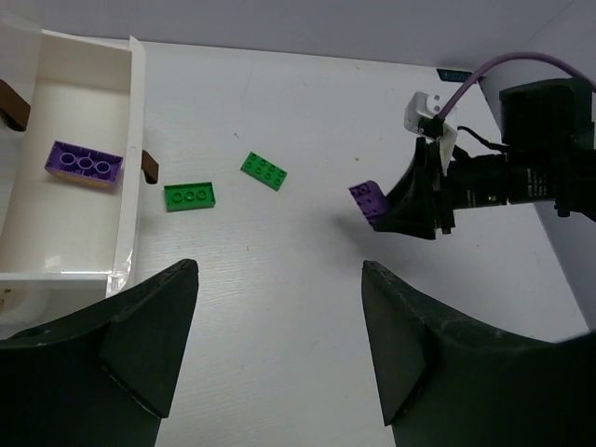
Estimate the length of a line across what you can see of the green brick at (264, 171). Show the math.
True size ≈ 6.3 cm
Opposite edges: (245, 160), (282, 182)
Size in the image = √((282 - 245)² + (182 - 160)²) = 43 px
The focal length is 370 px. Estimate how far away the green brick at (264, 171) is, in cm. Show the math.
Depth = focal length · true size / size in the image = 370 · 6.3 / 43 = 54.2 cm
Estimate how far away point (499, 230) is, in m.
0.681
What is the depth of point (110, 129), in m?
0.404
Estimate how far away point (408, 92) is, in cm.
72.7
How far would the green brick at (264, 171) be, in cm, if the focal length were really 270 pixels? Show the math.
Depth = focal length · true size / size in the image = 270 · 6.3 / 43 = 39.6 cm
